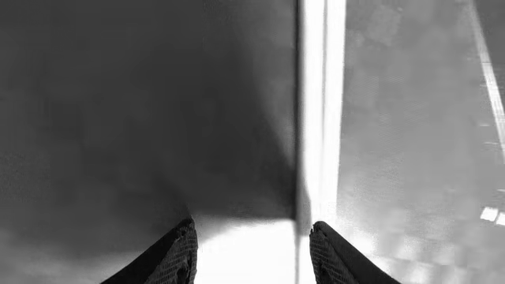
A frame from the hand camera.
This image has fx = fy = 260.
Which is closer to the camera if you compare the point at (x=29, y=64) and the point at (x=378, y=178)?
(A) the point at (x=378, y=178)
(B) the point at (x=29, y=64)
B

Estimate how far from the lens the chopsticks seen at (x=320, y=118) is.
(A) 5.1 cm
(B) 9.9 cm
B

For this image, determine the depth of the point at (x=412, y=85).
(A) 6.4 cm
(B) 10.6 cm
B

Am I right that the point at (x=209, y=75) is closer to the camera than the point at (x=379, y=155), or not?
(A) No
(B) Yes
B

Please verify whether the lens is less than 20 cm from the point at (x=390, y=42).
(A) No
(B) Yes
B

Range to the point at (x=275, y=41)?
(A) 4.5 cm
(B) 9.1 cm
B

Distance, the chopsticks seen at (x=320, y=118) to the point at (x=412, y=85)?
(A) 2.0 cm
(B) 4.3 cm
B

